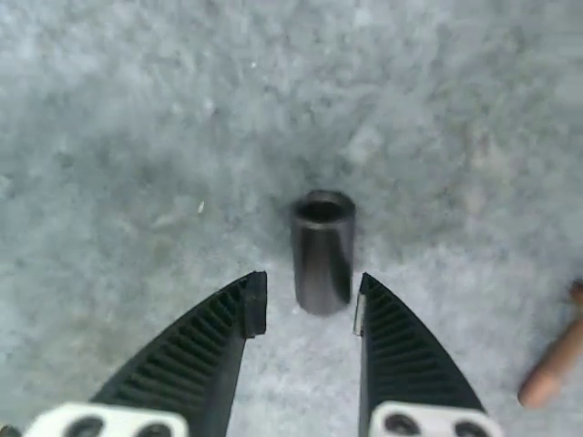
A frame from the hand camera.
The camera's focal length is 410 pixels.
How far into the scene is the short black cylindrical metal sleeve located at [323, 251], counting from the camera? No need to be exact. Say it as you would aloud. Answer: Eleven centimetres
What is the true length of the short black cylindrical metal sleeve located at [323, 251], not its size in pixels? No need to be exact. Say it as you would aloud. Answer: Four centimetres
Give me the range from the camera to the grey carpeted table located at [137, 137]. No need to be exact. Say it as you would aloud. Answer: Eleven centimetres
